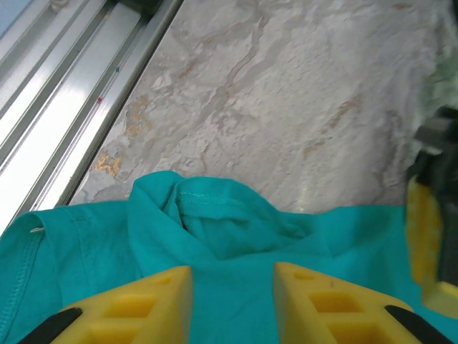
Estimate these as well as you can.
Determine how far the end effector tips are from the t-shirt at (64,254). Report lengths in cm. No need to be exact.
12 cm

